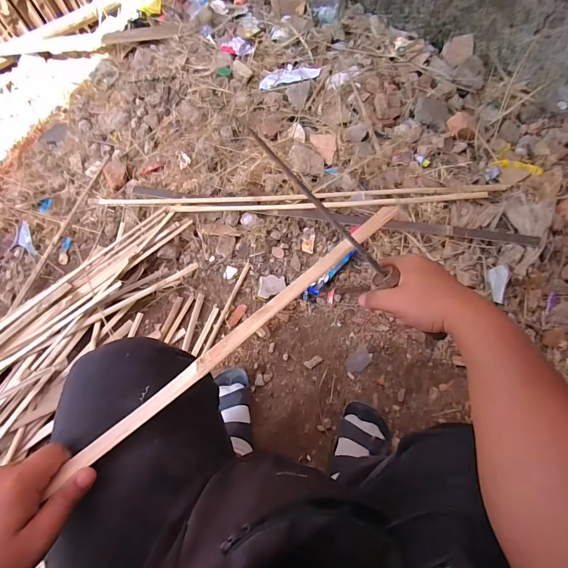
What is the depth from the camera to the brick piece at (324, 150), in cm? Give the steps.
Opposite edges: (329, 133), (329, 165)
Actual size across the view ≈ 8.8 cm
Apparent size = 165 - 133 = 32 px
Focal length ≈ 340 px
Depth = focal length × actual size / apparent size = 340 × 8.8 / 32 = 93.5 cm
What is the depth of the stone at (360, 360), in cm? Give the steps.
Opposite edges: (347, 371), (370, 352)
Actual size across the view ≈ 6.7 cm
Apparent size = √((370 - 347)² + (371 - 352)²) = 30 px
Depth = focal length × actual size / apparent size = 340 × 6.7 / 30 = 75.9 cm
